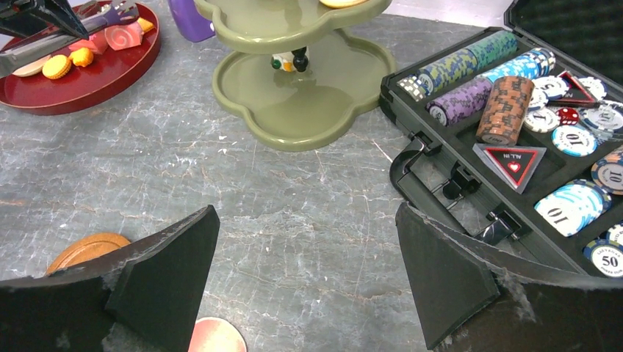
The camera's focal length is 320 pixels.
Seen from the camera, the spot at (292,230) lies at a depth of 0.365 m.
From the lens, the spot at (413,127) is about 0.383 m away.
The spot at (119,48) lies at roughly 0.577 m from the camera.
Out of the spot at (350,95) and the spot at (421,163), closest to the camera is the spot at (421,163).
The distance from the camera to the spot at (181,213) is 0.390 m.
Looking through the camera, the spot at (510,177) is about 0.321 m away.
